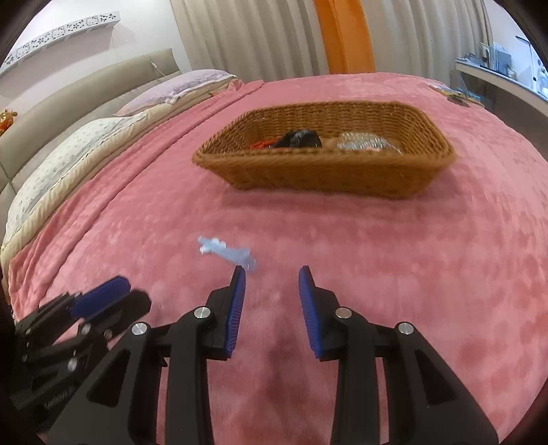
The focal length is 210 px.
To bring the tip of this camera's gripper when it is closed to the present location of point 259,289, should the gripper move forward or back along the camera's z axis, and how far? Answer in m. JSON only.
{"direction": "forward", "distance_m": 0.029}

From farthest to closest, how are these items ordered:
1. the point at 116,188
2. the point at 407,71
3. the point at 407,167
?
1. the point at 407,71
2. the point at 116,188
3. the point at 407,167

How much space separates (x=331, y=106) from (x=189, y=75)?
1131 millimetres

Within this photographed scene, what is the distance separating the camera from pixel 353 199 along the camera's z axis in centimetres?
20.5

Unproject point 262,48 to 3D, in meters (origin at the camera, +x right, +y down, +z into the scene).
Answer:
(-0.097, -1.609, 1.459)

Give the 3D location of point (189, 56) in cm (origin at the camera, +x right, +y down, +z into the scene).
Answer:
(-91.5, -181.9, 164.5)

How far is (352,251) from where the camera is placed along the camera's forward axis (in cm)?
16.2

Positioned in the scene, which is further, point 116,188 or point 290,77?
point 290,77

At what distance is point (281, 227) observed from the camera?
20.0cm

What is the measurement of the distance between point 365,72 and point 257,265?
6.549ft

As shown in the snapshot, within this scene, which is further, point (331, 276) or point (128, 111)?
point (128, 111)

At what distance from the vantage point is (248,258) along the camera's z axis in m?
0.182

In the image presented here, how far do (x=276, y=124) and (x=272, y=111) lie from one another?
2.3cm

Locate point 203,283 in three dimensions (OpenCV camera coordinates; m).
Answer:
(-0.061, 0.053, 0.173)

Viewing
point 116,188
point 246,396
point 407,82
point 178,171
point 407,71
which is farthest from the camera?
point 407,71

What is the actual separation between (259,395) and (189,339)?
3.05 inches

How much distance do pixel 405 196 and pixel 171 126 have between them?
33.61 inches

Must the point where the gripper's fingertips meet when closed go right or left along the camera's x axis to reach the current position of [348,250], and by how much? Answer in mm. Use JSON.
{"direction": "right", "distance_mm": 60}

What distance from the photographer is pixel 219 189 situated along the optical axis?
0.282 meters

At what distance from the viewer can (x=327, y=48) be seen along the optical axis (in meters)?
1.331

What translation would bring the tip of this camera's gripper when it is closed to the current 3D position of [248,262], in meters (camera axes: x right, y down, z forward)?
(-0.022, -0.002, 0.050)

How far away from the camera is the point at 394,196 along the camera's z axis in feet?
0.621

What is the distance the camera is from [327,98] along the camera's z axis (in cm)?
53.7

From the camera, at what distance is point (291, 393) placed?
3.78 inches

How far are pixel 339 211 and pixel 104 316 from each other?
20.7cm

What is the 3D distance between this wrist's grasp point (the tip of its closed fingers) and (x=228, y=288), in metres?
0.039

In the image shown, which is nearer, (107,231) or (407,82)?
(107,231)
